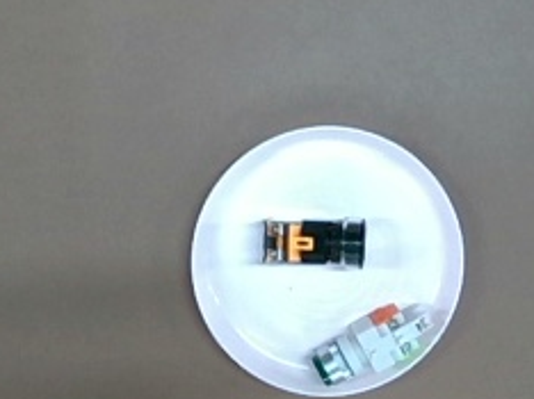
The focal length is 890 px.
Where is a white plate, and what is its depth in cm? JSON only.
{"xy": [268, 311], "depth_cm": 61.6}
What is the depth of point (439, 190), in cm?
59.7
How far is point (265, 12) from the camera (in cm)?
60.1
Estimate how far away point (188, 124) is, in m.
0.609
